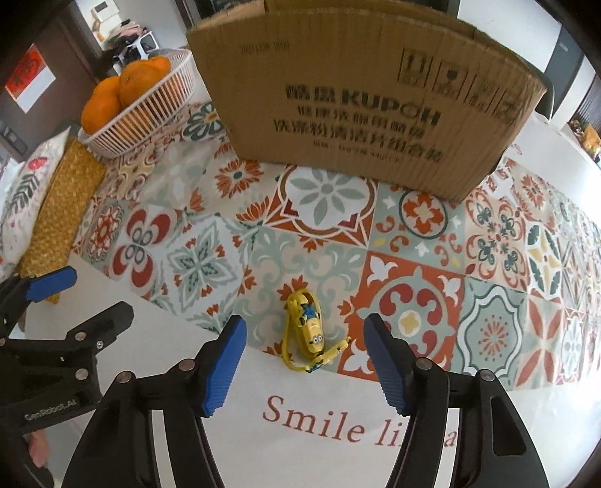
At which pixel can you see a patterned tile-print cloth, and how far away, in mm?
(413, 300), 166 mm

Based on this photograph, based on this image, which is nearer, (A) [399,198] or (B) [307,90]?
(B) [307,90]

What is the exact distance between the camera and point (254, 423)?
14.8 cm

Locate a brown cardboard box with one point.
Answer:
(357, 101)

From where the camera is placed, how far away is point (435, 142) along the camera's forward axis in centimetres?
12.9

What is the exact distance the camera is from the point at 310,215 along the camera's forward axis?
197mm

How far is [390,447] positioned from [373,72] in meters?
0.262

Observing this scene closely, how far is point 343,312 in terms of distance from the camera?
0.170 meters

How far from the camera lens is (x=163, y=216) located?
8.48 inches

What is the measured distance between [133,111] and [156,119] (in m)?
0.049

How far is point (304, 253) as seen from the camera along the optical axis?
0.613ft

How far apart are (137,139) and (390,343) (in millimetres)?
405

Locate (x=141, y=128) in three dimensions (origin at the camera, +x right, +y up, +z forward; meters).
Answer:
(-0.245, 0.195, 0.243)

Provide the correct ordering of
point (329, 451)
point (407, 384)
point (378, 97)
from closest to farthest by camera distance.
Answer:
1. point (407, 384)
2. point (378, 97)
3. point (329, 451)

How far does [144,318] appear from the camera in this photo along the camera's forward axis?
0.182m

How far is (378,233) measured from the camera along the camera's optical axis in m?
0.186

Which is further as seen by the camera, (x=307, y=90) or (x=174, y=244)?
(x=174, y=244)

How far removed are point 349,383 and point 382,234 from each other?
122 mm

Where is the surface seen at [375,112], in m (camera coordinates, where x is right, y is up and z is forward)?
(0.046, 0.096, 0.125)
